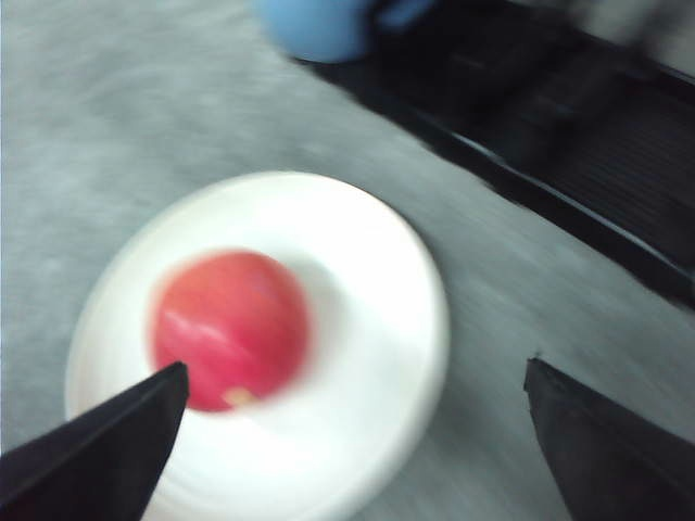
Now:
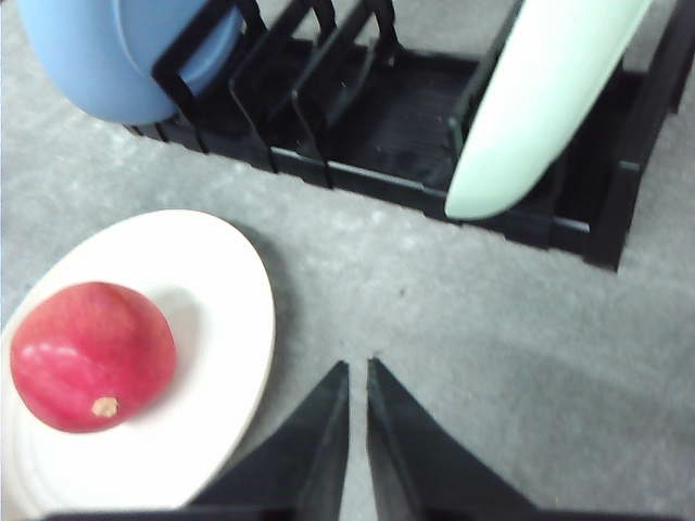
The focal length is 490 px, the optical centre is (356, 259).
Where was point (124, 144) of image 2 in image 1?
[281, 69]
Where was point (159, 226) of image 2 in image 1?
[313, 188]
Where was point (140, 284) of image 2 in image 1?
[275, 243]
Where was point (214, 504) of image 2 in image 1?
on the gripper
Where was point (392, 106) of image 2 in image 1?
[614, 126]
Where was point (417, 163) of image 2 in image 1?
[635, 208]
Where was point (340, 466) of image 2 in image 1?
on the gripper
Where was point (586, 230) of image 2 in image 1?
out of view
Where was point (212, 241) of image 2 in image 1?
[371, 226]
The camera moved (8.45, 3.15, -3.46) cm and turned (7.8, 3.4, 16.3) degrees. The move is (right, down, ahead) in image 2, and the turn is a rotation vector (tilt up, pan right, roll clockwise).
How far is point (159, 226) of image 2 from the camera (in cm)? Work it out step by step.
Same point in image 1: (313, 188)
Lens distortion: small
Corrected for the turn = (313, 188) rotated by (-7.8, -3.4, -16.3) degrees = (276, 273)
Parallax in x = 276 - 159 = 117 px
Pixels from centre = 276 - 356 = -80 px
Depth = (focal length * move right - pixels from centre * move ahead) / parallax = (490 * 8.45 - (-80) * (-3.46)) / 117 = (4140.5 - 276.8) / 117 = 3863.7 / 117 = 33.0 cm
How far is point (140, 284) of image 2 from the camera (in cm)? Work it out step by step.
Same point in image 1: (275, 243)
Lens distortion: small
Corrected for the turn = (275, 243) rotated by (-7.8, -3.4, -16.3) degrees = (253, 337)
Parallax in x = 253 - 140 = 113 px
Pixels from centre = 253 - 356 = -103 px
Depth = (focal length * move right - pixels from centre * move ahead) / parallax = (490 * 8.45 - (-103) * (-3.46)) / 113 = (4140.5 - 356.38) / 113 = 3784.12 / 113 = 33.5 cm
